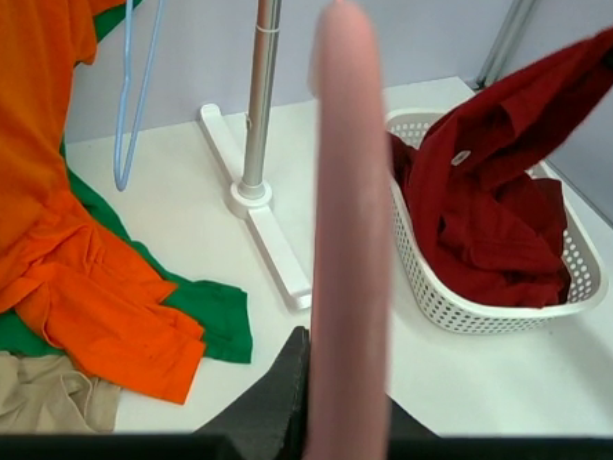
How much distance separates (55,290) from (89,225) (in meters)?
0.09

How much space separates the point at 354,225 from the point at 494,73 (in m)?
1.10

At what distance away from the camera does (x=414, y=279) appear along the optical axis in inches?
25.10

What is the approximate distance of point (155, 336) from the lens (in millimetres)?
554

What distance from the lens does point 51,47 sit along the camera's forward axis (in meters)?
0.55

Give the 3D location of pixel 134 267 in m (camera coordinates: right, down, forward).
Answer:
(-0.188, 0.042, 0.595)

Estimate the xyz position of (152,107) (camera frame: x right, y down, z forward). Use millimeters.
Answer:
(-215, -170, 776)

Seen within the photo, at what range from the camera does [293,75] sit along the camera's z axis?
33.63 inches

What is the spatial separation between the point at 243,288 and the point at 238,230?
0.298 feet

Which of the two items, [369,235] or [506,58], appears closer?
[369,235]

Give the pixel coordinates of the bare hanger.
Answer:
(345,214)

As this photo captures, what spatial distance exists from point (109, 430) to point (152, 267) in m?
0.18

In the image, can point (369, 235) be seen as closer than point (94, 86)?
Yes

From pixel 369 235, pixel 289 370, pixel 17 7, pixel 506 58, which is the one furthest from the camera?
pixel 506 58

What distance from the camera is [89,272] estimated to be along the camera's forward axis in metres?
0.58

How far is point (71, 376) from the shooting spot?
509mm

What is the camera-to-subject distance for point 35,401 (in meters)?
0.49

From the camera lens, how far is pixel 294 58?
0.83 m
